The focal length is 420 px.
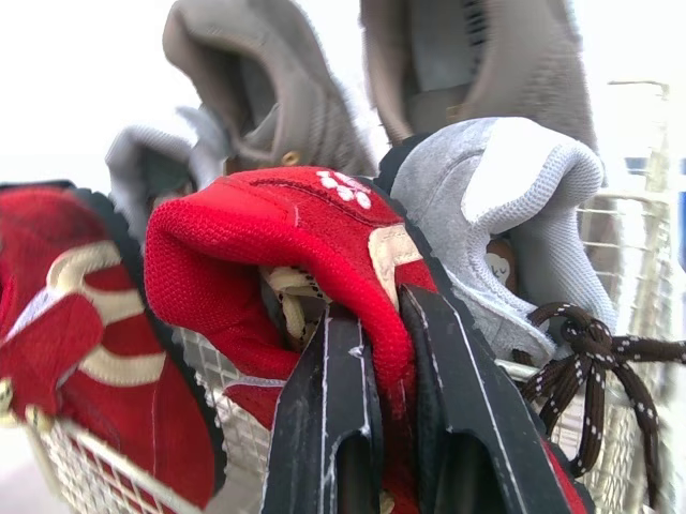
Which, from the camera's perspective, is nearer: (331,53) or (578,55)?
(578,55)

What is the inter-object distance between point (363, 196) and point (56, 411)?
13.6cm

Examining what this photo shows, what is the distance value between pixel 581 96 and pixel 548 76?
0.61 inches

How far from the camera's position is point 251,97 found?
243mm

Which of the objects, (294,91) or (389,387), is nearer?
(389,387)

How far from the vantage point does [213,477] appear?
190mm

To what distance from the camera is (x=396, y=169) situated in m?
0.144

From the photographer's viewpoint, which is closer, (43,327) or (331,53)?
(43,327)

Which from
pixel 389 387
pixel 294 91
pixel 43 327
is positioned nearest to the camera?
pixel 389 387

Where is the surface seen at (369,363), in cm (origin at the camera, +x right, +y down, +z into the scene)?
(0.4, 1.7, 6.6)

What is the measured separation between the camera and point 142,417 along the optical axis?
16.7 centimetres

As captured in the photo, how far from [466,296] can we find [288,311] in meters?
0.053

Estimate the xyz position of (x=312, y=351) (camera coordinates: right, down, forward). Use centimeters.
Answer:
(-0.5, 1.6, 7.1)

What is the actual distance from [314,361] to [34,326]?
127 millimetres

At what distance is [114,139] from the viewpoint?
17.4cm

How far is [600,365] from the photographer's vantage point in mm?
105

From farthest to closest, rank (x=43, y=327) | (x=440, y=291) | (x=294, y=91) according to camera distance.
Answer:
(x=294, y=91) > (x=43, y=327) > (x=440, y=291)

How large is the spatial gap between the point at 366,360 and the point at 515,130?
0.272 ft

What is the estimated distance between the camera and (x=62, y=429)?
153mm

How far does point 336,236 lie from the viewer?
0.087 m

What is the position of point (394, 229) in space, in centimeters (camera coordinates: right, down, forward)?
(1.3, -0.7, 10.3)

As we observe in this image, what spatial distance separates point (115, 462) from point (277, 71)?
18.0 centimetres

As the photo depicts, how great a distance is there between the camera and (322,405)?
2.37 inches
